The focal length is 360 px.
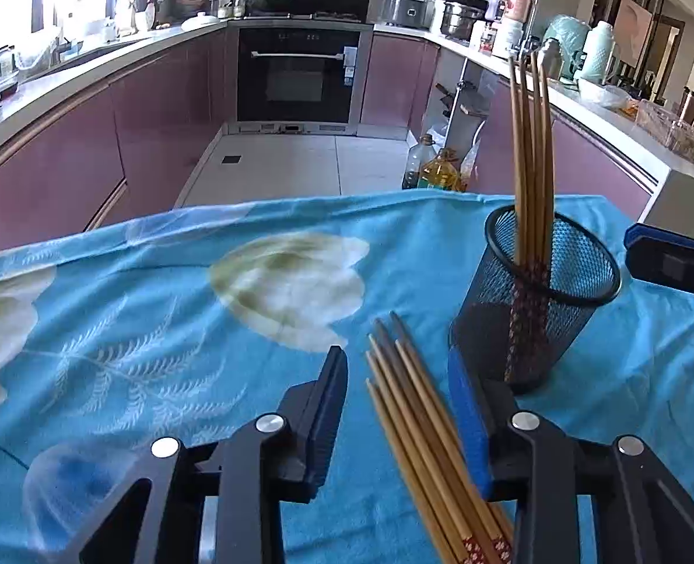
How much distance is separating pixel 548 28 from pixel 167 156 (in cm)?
178.4

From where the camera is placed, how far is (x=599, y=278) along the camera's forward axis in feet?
0.60

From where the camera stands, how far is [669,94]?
8.077 ft

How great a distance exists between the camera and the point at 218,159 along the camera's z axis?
1942 mm

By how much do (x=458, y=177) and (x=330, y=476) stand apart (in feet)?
5.14

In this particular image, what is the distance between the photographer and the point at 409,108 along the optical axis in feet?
7.19

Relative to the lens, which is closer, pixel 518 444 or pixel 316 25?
pixel 518 444

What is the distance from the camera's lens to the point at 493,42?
139.1cm

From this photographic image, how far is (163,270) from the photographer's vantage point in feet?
0.88

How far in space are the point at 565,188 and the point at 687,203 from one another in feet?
1.16

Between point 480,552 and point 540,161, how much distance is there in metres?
0.23

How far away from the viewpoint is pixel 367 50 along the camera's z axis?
1.88 m

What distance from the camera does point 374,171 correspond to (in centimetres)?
196.8

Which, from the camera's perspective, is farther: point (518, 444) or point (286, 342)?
point (286, 342)

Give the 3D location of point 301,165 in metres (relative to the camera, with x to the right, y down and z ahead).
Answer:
(-0.266, -0.649, 1.951)

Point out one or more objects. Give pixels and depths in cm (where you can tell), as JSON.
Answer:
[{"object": "black mesh cup", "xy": [544, 295]}, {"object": "blue tablecloth", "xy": [160, 306], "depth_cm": 24.4}, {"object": "oven", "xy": [299, 73], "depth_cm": 196.6}]

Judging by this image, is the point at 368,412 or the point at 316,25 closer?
the point at 368,412

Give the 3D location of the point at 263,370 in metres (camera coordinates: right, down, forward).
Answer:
(-0.054, 0.056, 0.221)
